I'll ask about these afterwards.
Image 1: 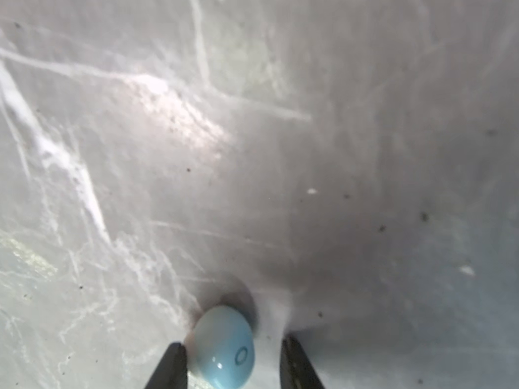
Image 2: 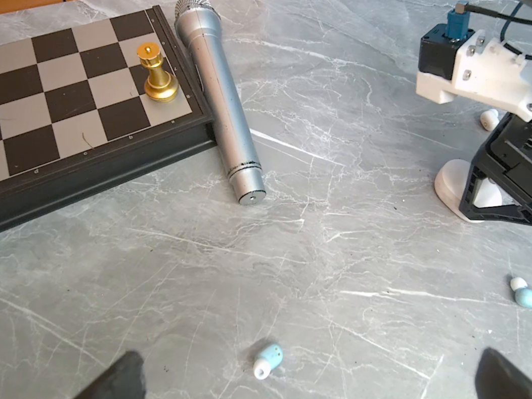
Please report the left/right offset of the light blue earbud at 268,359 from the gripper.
2.8 cm to the left, more or less.
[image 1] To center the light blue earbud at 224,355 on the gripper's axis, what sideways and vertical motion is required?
You'd go 0.1 cm to the left and 0.8 cm up.
